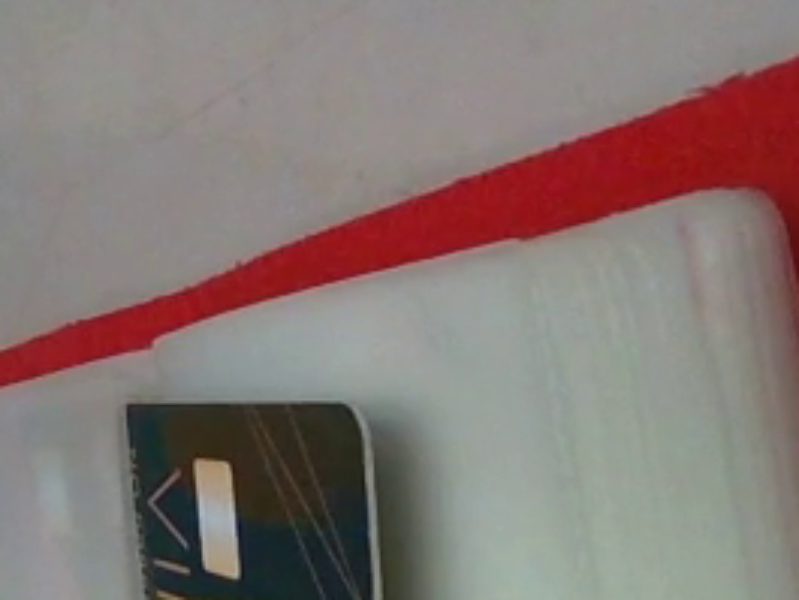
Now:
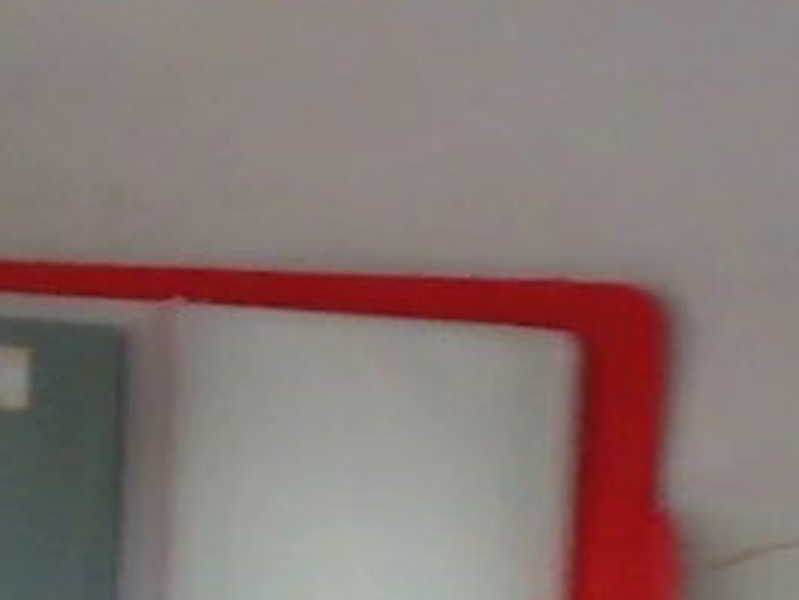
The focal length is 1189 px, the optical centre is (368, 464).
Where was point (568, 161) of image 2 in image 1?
out of view
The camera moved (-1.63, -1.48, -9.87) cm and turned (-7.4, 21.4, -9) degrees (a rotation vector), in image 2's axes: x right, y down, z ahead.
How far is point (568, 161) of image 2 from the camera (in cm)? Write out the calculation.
Same point in image 1: out of view, so can't triangulate
Estimated depth ≈ 16.5 cm
